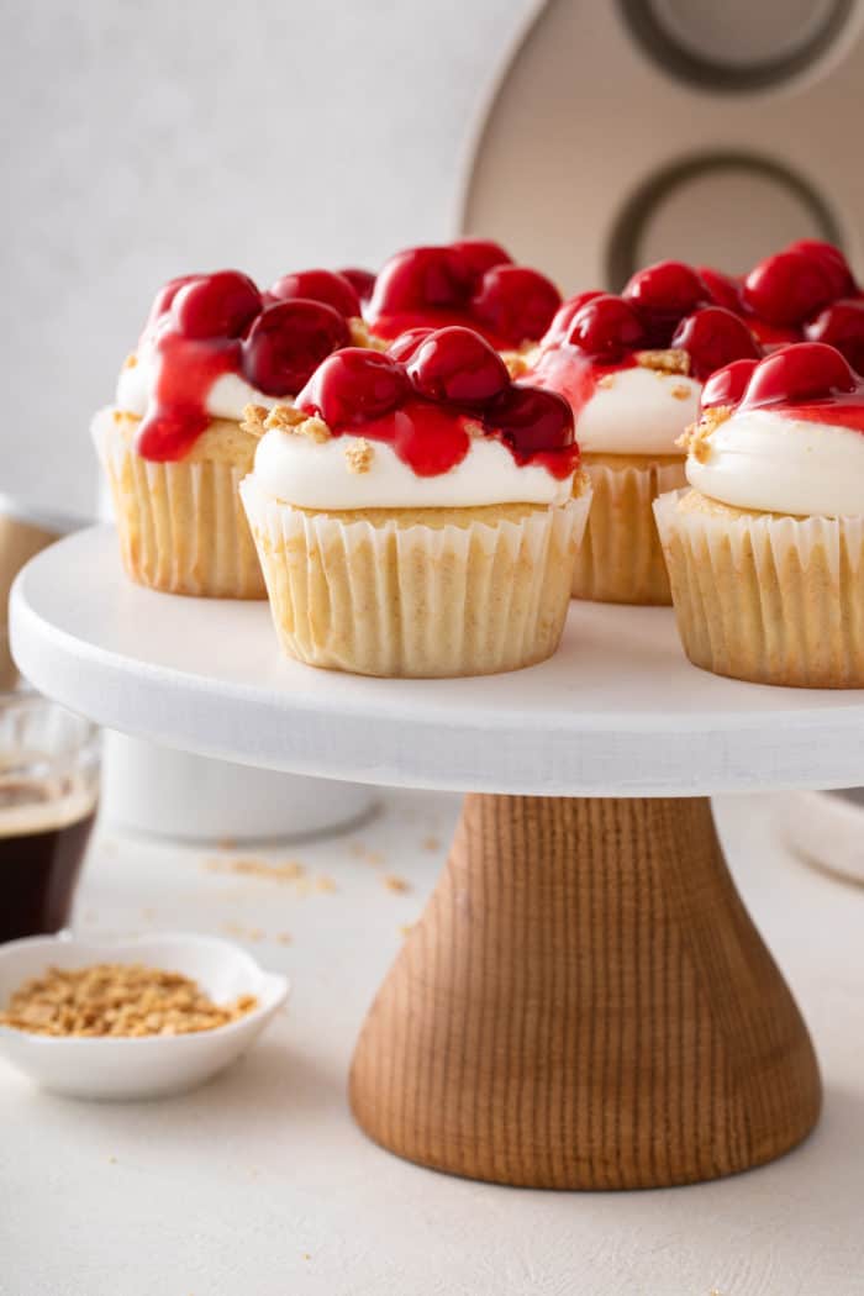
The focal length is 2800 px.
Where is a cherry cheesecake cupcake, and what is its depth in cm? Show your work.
Pixel: (417, 512)
Opposite edges: (394, 343), (441, 675)
Size in the image = sqrt((441 - 394)^2 + (675 - 343)^2) = 335 px
True size: about 6.7 cm
Distance = focal length * true size / size in the image = 2800 * 6.7 / 335 = 56.0 cm
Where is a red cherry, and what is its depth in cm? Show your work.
Pixel: (356, 388)
Opposite edges: (295, 402), (407, 374)
Size in the image = sqrt((407 - 295)^2 + (402 - 374)^2) = 115 px
True size: about 2.2 cm
Distance = focal length * true size / size in the image = 2800 * 2.2 / 115 = 53.6 cm
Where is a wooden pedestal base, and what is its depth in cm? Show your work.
Pixel: (584, 1006)
Opposite edges: (378, 994), (802, 1021)
Size in the image = sqrt((802 - 378)^2 + (1021 - 994)^2) = 425 px
True size: about 9.2 cm
Distance = focal length * true size / size in the image = 2800 * 9.2 / 425 = 60.6 cm
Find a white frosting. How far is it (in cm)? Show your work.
Pixel: (396, 478)
Opposite edges: (257, 468), (570, 486)
Size in the image = sqrt((570 - 257)^2 + (486 - 468)^2) = 314 px
True size: about 6.2 cm
Distance = focal length * true size / size in the image = 2800 * 6.2 / 314 = 55.3 cm
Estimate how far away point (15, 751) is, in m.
0.727
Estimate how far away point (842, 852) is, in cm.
78.8
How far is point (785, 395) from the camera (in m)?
0.555
